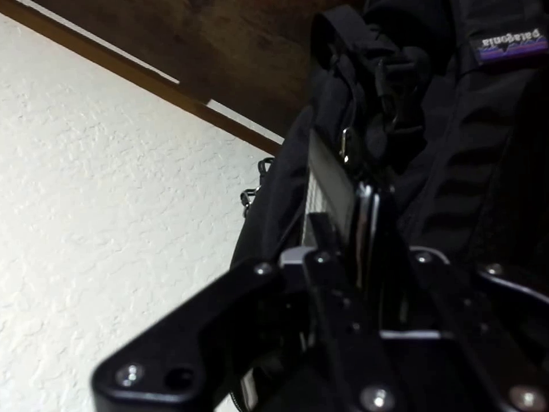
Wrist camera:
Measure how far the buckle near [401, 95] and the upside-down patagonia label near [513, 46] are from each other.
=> That's roughly 6.2 cm.
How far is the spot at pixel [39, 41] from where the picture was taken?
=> Approximately 47.4 cm.
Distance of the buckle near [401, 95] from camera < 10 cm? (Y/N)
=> N
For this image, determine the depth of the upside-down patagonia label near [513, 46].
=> Roughly 22.9 cm from the viewpoint.
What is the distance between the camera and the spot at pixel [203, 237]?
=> Somewhere near 37.0 cm.
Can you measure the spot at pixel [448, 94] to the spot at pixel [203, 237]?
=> The distance is about 22.5 cm.
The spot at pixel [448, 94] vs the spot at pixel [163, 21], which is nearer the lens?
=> the spot at pixel [448, 94]
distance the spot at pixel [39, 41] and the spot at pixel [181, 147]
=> My estimate is 20.7 cm.
